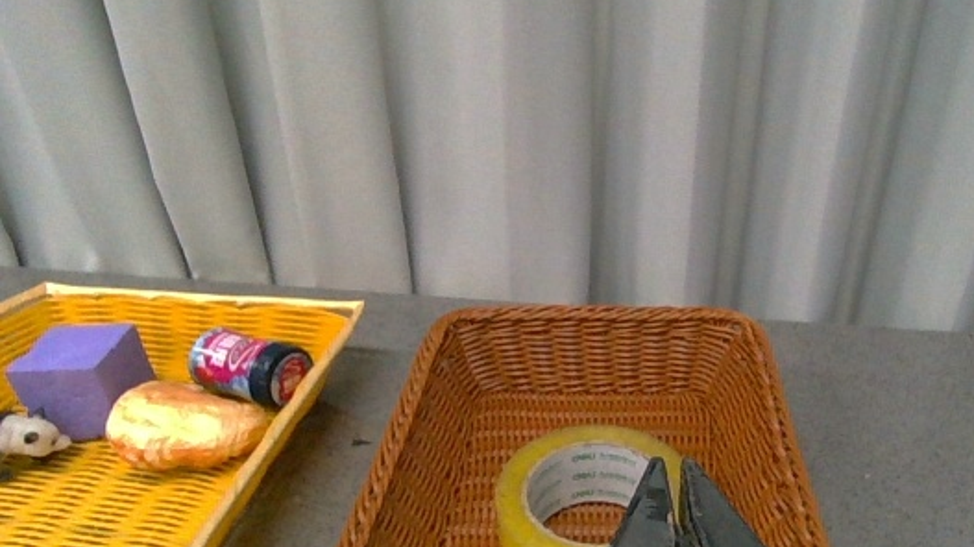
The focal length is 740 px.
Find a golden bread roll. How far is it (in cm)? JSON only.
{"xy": [167, 425], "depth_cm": 46.1}
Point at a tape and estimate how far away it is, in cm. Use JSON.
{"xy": [594, 462], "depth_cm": 44.4}
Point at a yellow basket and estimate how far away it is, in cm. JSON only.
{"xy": [104, 540], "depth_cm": 42.9}
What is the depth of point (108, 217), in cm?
70.6
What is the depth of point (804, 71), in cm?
60.8
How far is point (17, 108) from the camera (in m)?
0.66
